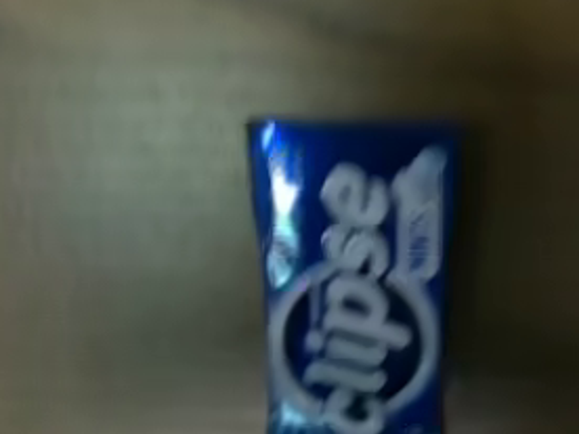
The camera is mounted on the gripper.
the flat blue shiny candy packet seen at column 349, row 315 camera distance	12.8 centimeters.
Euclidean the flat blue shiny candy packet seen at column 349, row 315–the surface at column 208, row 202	4.0 centimeters.
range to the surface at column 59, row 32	14.8 centimeters.
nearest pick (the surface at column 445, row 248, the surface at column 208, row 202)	The surface at column 445, row 248.
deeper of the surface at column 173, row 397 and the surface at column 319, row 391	The surface at column 173, row 397.
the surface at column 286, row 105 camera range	14.4 centimeters.
